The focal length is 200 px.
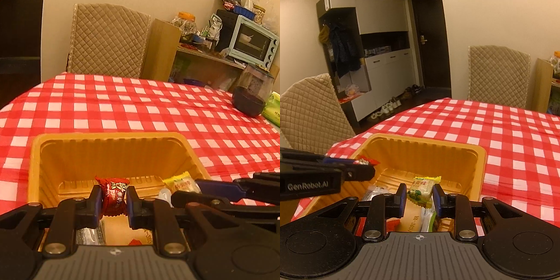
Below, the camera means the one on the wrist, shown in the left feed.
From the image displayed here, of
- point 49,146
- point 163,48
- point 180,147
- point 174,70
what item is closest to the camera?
point 49,146

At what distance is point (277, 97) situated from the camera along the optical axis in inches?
25.33

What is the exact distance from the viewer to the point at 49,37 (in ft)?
3.707

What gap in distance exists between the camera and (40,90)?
446 millimetres

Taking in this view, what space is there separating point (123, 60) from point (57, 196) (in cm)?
104.0

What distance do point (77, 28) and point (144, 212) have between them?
1102 millimetres

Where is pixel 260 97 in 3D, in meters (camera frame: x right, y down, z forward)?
(0.404, -0.137, 0.577)

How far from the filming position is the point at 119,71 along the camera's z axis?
116.0 cm

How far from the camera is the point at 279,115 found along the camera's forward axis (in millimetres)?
643

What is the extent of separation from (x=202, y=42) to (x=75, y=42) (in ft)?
2.453

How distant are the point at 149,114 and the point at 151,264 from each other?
421mm

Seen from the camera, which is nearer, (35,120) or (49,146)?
(49,146)

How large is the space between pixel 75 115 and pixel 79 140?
0.546ft

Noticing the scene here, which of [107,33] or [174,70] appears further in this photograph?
[174,70]

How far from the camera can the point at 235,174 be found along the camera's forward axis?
14.61 inches

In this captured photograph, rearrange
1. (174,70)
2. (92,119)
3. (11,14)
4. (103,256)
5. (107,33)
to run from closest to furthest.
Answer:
(103,256) → (92,119) → (107,33) → (174,70) → (11,14)

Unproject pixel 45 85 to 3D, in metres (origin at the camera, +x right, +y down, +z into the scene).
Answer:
(-0.241, -0.143, 0.473)

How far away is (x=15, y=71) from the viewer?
2143mm

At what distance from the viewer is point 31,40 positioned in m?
2.342

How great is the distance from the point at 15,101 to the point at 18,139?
0.440ft

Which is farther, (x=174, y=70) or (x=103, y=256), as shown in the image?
(x=174, y=70)

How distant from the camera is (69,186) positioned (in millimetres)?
265

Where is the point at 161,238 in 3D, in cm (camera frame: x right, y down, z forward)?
(0.8, 3.5, 6.7)
